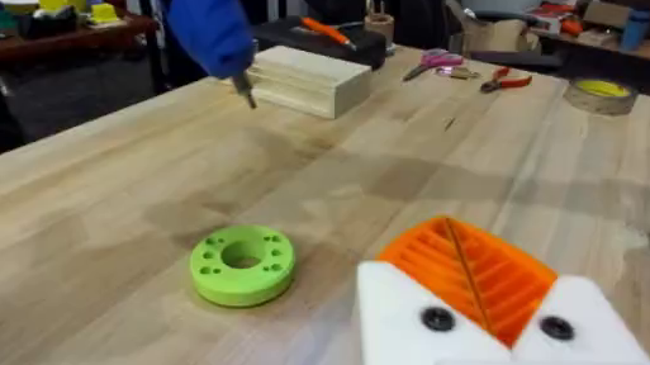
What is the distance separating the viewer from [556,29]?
2132 millimetres

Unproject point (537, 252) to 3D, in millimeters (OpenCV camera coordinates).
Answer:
(207, 68, 441)

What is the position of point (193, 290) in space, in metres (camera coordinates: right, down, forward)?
(-0.109, 0.090, 0.384)

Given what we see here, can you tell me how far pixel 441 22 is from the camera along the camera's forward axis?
1576mm

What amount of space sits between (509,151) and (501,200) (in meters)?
0.132

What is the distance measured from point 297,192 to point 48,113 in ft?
8.807

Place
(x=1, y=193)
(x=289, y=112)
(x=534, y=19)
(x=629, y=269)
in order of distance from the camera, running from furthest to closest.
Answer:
1. (x=534, y=19)
2. (x=289, y=112)
3. (x=1, y=193)
4. (x=629, y=269)

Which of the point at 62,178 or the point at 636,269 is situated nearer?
the point at 636,269

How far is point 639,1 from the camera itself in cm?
208.7

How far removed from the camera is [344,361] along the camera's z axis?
328mm

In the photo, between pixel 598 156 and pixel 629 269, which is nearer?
pixel 629 269

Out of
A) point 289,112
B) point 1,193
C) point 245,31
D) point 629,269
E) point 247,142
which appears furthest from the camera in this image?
point 289,112

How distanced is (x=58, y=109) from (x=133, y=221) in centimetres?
268.5

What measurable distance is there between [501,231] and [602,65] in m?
2.110

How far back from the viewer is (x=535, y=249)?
44.4cm

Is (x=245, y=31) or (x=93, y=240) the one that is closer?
(x=245, y=31)

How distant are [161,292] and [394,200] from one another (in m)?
0.256

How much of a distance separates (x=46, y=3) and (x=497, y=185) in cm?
150.3

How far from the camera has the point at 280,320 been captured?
36.0 cm

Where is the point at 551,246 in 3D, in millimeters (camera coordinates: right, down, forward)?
(224, 63, 448)

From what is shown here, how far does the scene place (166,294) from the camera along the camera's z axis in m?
0.379

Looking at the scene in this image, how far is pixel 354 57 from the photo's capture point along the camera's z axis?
2.608ft

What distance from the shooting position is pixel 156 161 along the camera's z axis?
22.15 inches
